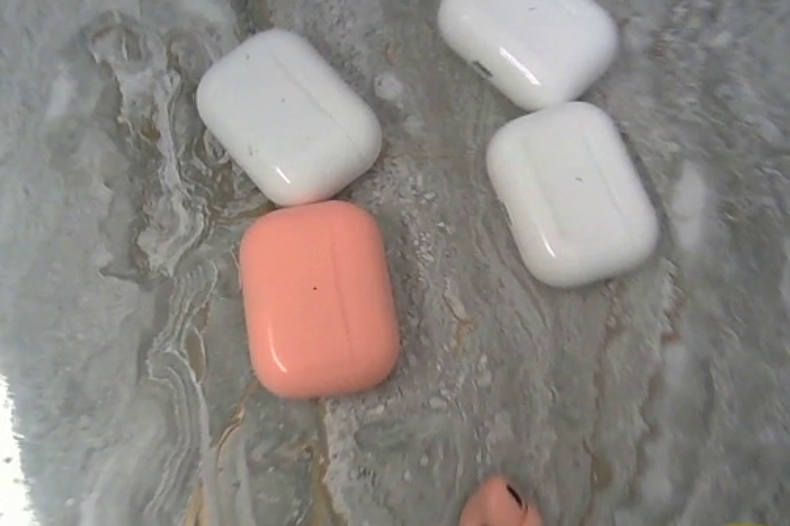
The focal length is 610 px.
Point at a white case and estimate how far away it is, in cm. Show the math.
Position in the image: (287, 116)
Opposite edges: (229, 52), (347, 185)
Apparent size = sqrt((347 - 229)^2 + (185 - 52)^2) = 178 px
True size: about 5.7 cm
Distance = focal length * true size / apparent size = 610 * 5.7 / 178 = 19.5 cm
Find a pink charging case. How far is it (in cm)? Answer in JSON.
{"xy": [318, 298], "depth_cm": 18.0}
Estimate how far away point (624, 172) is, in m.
0.192
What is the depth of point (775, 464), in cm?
19.3
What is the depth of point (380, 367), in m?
0.181
